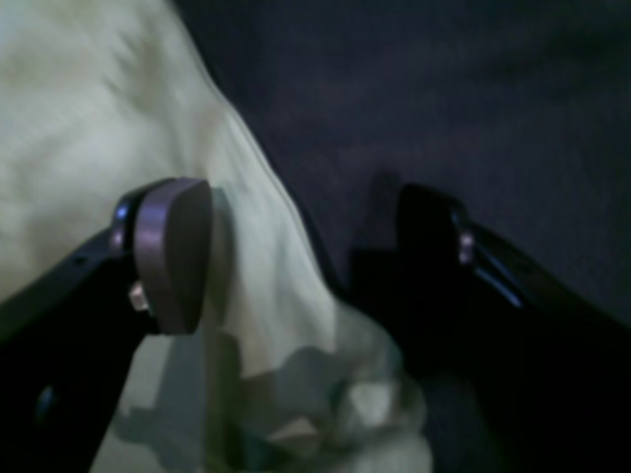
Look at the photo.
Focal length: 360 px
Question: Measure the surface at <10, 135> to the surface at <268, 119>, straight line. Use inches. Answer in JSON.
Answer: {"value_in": 3.8}

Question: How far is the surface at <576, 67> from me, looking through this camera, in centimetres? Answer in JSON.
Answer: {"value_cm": 12.1}

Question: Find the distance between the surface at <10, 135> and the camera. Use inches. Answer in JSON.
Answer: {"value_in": 5.0}

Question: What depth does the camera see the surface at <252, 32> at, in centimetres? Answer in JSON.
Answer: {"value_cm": 12.6}

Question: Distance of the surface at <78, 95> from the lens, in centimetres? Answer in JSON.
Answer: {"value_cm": 12.8}

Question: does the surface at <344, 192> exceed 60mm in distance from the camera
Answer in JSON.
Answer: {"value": true}

